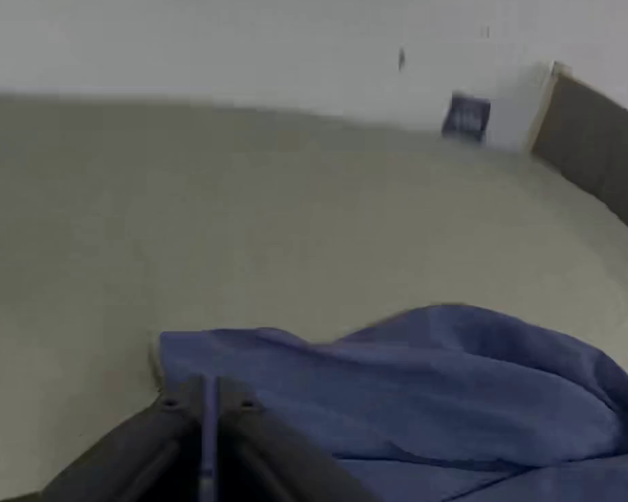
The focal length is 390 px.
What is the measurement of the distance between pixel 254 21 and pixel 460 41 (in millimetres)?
614

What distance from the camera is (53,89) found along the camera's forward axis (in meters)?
0.735

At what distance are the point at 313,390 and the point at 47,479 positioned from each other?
0.200 m

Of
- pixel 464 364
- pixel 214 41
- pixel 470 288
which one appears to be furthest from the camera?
pixel 214 41

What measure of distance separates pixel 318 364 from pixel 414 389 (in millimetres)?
77

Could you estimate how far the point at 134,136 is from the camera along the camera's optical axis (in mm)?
624

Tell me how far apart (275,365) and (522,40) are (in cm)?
130.0

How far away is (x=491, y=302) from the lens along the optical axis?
50.8 cm

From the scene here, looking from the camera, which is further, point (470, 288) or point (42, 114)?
point (42, 114)

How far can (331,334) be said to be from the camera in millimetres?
387

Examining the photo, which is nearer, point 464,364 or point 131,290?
point 464,364

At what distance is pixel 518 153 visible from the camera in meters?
1.192

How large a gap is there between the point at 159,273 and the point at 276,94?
710 mm

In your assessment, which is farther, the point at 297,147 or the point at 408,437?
the point at 297,147

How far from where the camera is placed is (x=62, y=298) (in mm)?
311

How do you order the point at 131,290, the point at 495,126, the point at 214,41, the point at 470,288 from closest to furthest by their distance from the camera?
1. the point at 131,290
2. the point at 470,288
3. the point at 214,41
4. the point at 495,126

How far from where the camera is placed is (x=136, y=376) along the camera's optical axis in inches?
11.12

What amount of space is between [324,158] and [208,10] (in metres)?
0.453

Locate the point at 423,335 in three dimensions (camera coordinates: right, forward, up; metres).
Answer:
(0.106, 0.360, -0.080)

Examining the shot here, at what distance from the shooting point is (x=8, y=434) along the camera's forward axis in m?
0.201

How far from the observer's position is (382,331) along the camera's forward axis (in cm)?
38.4

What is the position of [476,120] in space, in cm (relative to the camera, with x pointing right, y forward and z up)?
(56.0, 119.1, 41.1)

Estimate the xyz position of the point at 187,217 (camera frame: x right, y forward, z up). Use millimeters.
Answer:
(-160, 470, 42)
